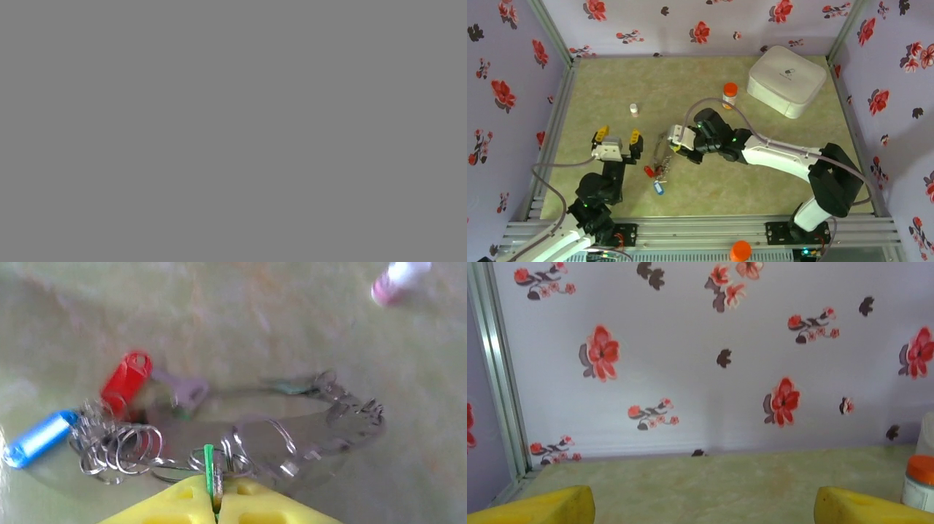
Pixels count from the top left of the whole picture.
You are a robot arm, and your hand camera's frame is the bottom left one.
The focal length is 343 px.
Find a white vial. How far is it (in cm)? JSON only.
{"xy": [399, 276], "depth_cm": 30.2}
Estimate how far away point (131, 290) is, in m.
0.297
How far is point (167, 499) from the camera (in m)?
0.078
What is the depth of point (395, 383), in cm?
29.1
